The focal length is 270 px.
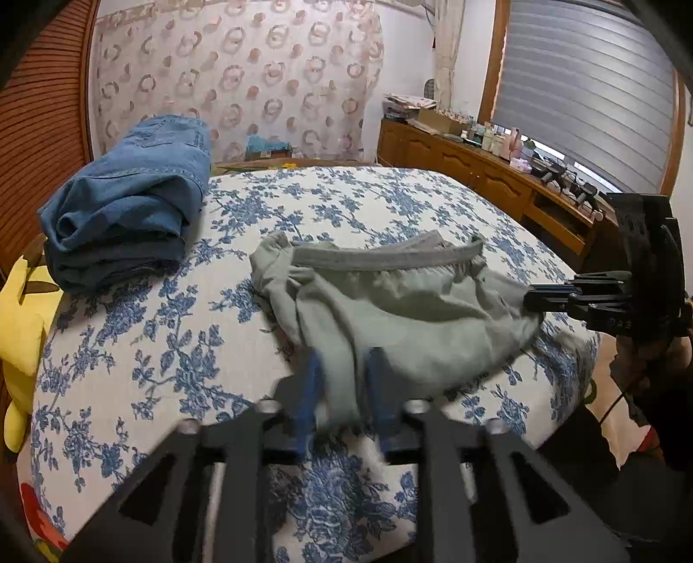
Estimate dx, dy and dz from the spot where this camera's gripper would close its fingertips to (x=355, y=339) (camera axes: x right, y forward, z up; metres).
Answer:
(0.006, 0.005, 0.008)

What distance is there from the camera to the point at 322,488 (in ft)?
0.347

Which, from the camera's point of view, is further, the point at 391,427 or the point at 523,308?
the point at 523,308

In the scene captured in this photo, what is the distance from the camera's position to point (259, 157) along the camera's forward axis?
1.655m

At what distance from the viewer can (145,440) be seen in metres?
0.100

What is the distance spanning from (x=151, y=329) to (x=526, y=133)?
6.964 feet

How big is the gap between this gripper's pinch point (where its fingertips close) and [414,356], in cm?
4.1

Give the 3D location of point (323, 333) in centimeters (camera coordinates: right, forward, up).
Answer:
(-1.1, 14.0, -2.5)

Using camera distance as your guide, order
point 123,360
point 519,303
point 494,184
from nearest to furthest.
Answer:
1. point 123,360
2. point 519,303
3. point 494,184

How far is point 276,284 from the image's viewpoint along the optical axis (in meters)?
0.172

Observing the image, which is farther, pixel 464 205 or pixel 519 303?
pixel 464 205

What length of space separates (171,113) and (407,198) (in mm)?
1952

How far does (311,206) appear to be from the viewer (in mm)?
322

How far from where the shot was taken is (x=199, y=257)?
0.222 metres

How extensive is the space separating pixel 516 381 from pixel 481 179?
151.0cm

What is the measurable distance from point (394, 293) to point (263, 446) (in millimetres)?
127

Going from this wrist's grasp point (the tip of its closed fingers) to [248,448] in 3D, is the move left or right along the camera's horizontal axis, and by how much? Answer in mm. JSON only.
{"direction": "left", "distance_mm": 25}

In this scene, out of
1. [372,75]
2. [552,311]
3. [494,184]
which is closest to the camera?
[552,311]

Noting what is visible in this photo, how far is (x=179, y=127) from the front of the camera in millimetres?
275

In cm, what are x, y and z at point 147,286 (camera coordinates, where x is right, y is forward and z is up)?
(-17.2, 18.6, 0.1)

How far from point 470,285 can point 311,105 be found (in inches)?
82.43

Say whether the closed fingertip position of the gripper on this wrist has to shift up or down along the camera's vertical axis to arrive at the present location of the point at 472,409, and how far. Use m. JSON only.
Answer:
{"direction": "down", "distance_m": 0.046}

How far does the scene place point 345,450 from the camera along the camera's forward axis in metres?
0.124

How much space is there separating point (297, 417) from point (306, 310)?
8.4 cm

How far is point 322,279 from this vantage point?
0.554 ft

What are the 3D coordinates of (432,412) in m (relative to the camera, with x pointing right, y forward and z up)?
(0.027, 0.073, -0.039)

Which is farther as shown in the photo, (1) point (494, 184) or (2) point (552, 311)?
(1) point (494, 184)
